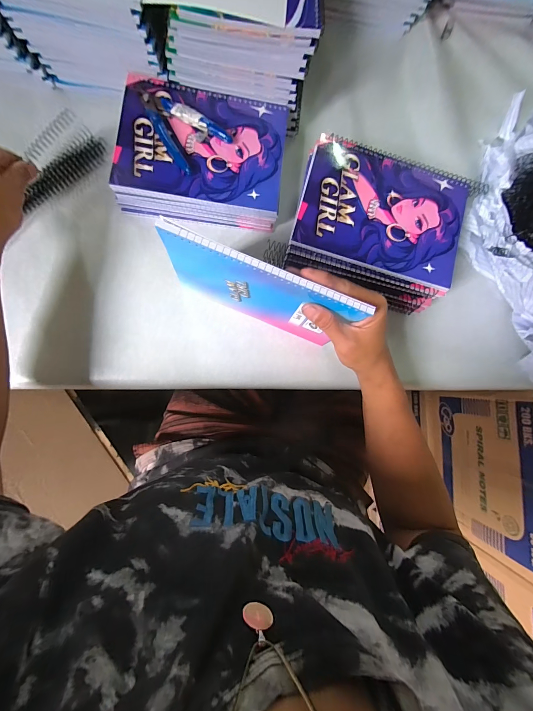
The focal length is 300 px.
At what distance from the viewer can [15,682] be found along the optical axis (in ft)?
0.410

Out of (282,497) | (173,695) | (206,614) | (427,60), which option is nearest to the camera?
(173,695)

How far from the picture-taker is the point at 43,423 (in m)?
0.508

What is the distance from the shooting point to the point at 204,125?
34.8 centimetres

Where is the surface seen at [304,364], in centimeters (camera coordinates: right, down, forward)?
(5.0, 1.1, 38.6)

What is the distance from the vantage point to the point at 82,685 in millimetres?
124

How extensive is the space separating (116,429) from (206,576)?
29.41 inches

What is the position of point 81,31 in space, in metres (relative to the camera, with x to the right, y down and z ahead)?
(-0.219, -0.385, 0.351)

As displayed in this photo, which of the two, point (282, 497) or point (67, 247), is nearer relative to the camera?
point (282, 497)

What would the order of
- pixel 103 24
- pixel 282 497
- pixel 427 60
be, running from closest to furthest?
pixel 282 497, pixel 103 24, pixel 427 60

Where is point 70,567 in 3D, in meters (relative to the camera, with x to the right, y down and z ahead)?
(-0.120, 0.130, 0.181)

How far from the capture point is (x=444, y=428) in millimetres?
710

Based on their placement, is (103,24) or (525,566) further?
(525,566)

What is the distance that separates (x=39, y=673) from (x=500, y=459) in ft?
2.268

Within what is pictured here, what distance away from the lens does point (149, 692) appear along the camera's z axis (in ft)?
0.417

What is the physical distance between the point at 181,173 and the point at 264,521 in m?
0.379

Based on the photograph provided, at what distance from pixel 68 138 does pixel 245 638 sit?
514 mm

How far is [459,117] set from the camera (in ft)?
1.490

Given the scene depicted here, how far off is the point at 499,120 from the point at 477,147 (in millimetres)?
65

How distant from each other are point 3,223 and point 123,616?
341mm

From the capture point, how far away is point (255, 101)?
0.373 m

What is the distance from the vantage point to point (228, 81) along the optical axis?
1.179 feet
